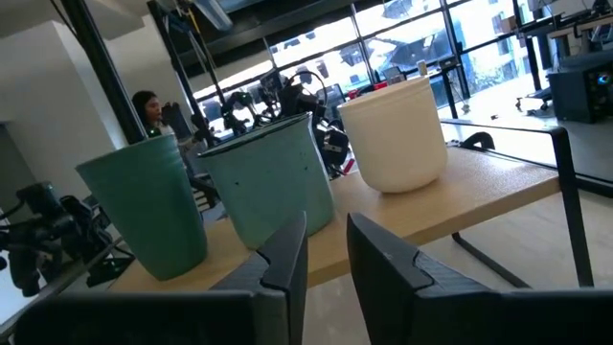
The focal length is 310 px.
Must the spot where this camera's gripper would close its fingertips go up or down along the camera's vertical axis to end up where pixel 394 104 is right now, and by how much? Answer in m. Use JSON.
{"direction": "up", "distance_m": 0.074}

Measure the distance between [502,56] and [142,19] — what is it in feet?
16.773

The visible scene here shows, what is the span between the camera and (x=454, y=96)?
4.815 m

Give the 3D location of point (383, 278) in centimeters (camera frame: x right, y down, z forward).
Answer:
(1.8, 2.4, 7.1)

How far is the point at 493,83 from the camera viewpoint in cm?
459.7

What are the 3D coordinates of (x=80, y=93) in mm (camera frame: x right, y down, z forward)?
(-2495, -887, 3428)

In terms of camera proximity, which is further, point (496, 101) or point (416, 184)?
point (496, 101)

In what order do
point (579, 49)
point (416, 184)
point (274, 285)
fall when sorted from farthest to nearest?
1. point (579, 49)
2. point (416, 184)
3. point (274, 285)

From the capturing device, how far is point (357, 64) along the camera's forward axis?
15.762 ft

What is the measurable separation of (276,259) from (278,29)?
16.754ft

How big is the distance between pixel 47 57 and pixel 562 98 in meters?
5.559

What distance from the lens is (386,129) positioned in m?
0.257

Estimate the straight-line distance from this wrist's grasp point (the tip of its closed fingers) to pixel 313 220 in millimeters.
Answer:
156

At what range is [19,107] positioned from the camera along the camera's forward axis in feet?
11.146

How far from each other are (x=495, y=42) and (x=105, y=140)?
5357 millimetres

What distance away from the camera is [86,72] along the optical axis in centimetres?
341.1

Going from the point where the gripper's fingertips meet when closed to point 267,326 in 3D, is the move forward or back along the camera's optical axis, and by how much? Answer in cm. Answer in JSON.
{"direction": "back", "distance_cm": 6.4}

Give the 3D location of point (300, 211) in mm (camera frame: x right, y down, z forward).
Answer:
(-4, 31, 258)

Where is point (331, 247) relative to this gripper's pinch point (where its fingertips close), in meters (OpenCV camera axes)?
(0.009, 0.038, 0.127)

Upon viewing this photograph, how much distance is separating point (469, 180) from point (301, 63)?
4.864m

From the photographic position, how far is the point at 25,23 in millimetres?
3303

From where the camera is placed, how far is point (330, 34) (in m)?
4.724

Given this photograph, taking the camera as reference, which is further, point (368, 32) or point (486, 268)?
point (368, 32)

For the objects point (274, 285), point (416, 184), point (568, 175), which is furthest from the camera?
point (416, 184)

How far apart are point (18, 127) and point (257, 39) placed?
3195 mm

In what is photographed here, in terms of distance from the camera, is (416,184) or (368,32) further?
(368,32)

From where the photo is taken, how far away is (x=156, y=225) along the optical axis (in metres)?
0.271
